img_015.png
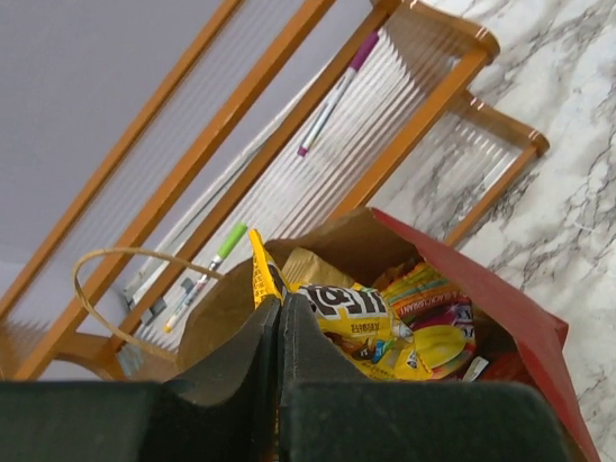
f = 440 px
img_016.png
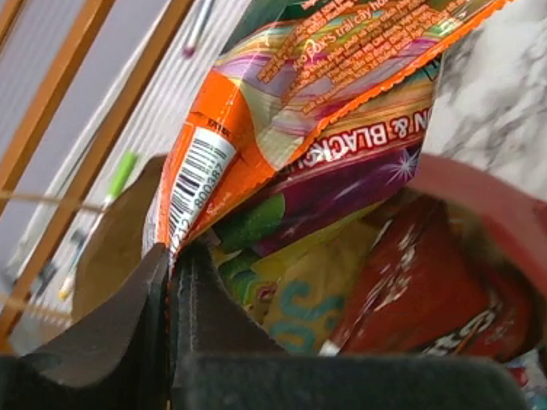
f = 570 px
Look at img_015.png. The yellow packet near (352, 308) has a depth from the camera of 17.2 cm.
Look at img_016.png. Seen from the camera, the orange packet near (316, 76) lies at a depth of 13.7 cm.
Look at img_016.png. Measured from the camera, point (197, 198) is 12.5 cm away.
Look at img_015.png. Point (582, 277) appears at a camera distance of 42.6 cm.
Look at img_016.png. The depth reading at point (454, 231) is 29.7 cm.
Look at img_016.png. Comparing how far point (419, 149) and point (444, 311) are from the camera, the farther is point (444, 311).
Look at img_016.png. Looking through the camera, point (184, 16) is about 47.2 cm away.
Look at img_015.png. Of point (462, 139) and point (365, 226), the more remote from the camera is point (462, 139).
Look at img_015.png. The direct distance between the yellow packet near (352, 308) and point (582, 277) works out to 35.7 cm.
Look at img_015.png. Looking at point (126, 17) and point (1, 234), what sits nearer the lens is point (126, 17).
